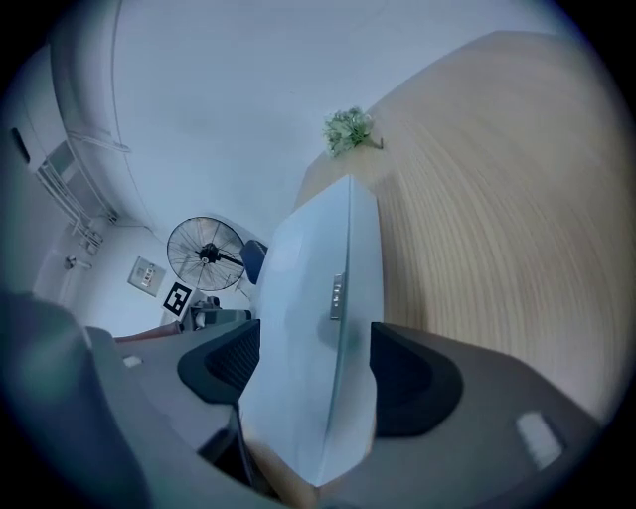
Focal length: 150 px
> From where this photo was taken, how far away is the spot at pixel (288, 151) in centimeters?
about 65 cm
> From where this photo was taken, how far away is the spot at pixel (186, 265) in centimeters?
about 140 cm
> From where this photo was taken, how far away is the spot at pixel (234, 122) in centimeters?
about 53 cm
> From where this photo was taken, how far away is the spot at pixel (294, 181) in centimeters?
about 80 cm
> From where this photo was taken, how far away is the spot at pixel (220, 207) in centimeters?
about 112 cm
> From where this photo was taken, how far away is the spot at pixel (424, 135) in centimeters?
about 17 cm
> What is the true 3D distance from the spot at pixel (234, 122) to the spot at pixel (220, 207) in centimeters?
about 76 cm
